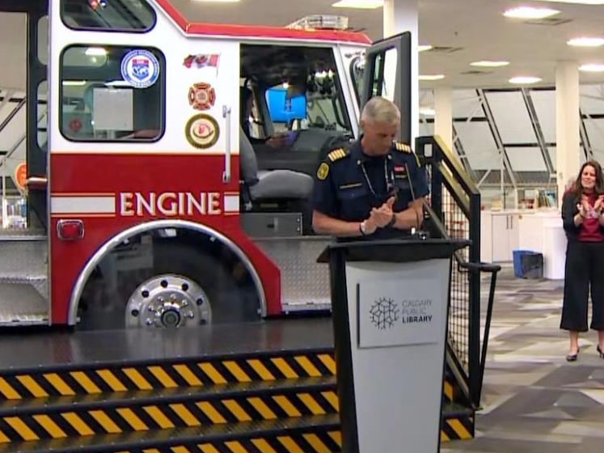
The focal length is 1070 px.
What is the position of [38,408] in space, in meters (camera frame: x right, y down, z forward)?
(-1.29, 0.89, 5.22)

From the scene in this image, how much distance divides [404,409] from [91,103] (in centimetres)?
287

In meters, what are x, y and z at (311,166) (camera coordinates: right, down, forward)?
(0.07, -0.43, 7.66)

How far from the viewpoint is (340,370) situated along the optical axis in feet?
16.1

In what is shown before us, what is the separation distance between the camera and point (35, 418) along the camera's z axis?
17.1 feet

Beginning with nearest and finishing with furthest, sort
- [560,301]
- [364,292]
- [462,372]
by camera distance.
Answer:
[364,292]
[462,372]
[560,301]

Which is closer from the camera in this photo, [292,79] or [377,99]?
[377,99]

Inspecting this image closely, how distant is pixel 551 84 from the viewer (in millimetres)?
26238

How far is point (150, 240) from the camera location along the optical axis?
6595 millimetres

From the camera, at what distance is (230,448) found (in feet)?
18.1

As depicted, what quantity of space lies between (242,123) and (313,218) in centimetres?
262

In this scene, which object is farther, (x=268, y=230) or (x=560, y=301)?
(x=560, y=301)

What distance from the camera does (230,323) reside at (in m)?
6.80

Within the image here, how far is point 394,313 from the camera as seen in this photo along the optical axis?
4.88 m

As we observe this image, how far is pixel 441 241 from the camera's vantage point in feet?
16.2

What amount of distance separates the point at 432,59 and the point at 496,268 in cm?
1592

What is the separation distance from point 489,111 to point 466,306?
943 inches

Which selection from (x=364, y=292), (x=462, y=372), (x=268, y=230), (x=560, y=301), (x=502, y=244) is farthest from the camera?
(x=502, y=244)

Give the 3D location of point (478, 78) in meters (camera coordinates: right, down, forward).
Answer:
(4.01, -3.38, 24.30)

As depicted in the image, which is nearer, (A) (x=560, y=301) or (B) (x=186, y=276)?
(B) (x=186, y=276)

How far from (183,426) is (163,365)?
0.33 meters

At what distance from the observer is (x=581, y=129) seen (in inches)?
1173

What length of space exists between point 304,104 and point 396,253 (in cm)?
302
